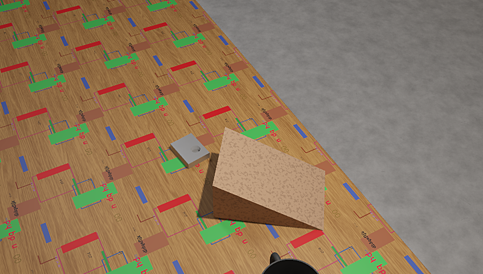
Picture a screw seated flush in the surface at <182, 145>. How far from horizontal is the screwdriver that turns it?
90°.
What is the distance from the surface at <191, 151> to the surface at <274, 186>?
0.186 meters.
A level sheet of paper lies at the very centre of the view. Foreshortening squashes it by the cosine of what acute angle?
43°.
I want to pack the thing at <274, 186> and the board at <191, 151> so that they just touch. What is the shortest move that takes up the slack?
0.030 meters.
